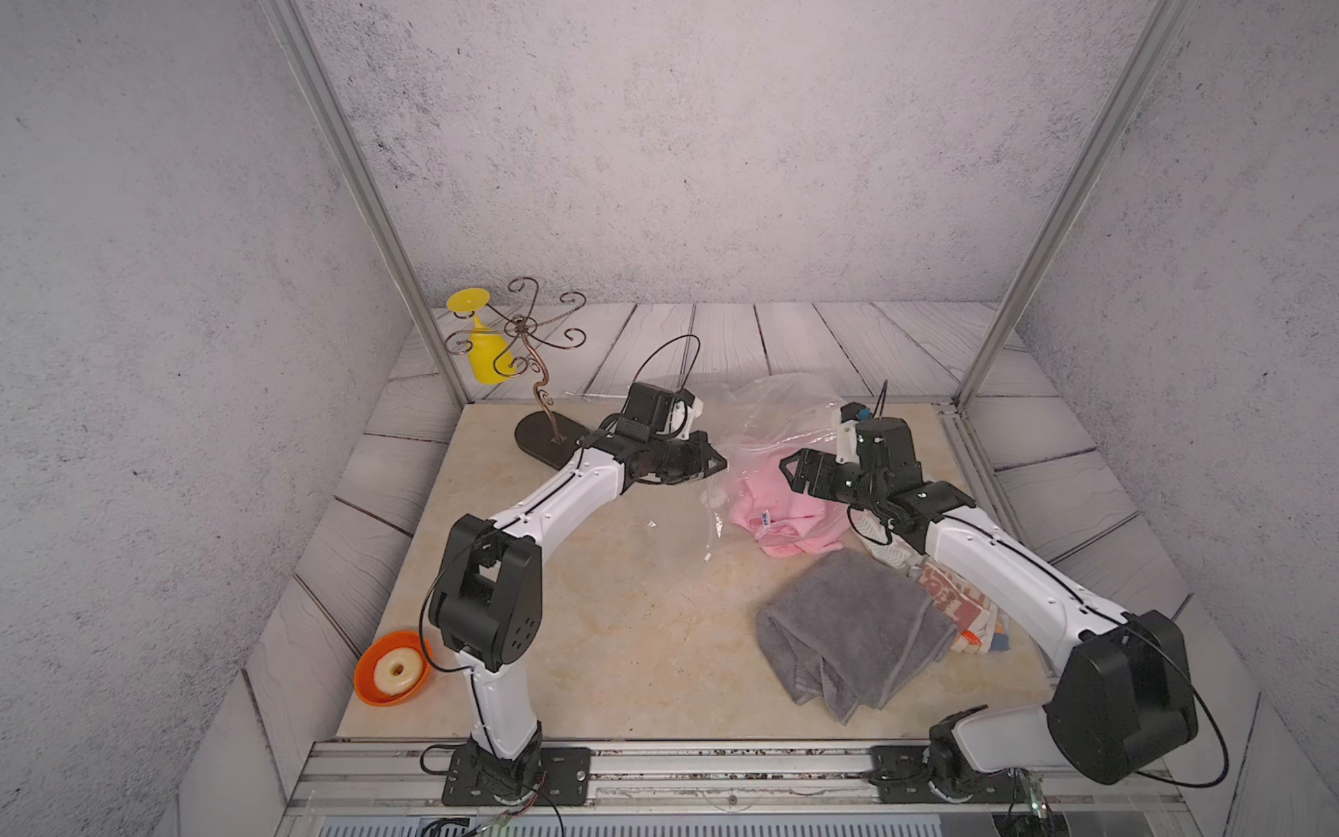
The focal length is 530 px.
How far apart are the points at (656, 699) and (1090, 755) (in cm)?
55.9
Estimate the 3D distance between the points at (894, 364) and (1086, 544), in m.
0.508
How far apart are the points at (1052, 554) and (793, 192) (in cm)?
81.4
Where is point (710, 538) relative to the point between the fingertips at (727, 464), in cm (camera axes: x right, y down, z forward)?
-3.0, 11.4, -4.9
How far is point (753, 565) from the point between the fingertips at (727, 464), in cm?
21.5
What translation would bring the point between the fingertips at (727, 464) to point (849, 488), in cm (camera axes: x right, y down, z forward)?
15.3, 2.5, -15.8
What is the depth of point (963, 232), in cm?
96.6
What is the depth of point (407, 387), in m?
1.039
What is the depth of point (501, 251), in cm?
99.4
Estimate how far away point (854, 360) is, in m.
1.197
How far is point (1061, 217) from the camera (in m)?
0.913
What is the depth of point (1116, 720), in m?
0.413
